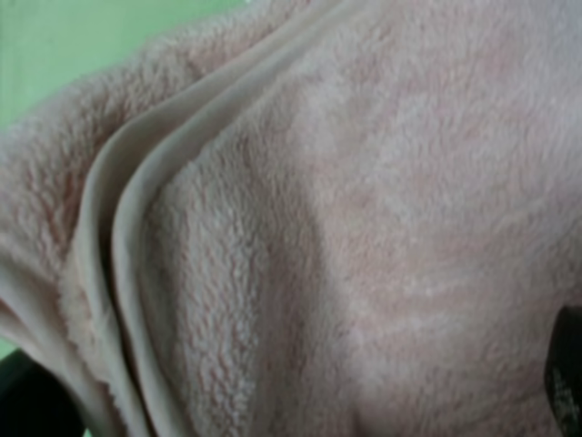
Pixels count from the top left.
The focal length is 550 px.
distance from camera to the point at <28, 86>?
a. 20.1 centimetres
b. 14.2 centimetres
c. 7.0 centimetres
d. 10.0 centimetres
a. 20.1 centimetres
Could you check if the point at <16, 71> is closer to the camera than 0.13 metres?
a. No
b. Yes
a. No
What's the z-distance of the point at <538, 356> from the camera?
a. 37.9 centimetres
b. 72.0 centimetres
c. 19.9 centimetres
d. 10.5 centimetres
d. 10.5 centimetres
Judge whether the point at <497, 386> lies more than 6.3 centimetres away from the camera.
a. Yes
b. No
a. Yes
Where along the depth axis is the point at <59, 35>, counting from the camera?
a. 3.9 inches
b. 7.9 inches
b. 7.9 inches
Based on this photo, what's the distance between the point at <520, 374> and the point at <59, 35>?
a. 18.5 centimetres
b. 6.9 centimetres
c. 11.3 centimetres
a. 18.5 centimetres
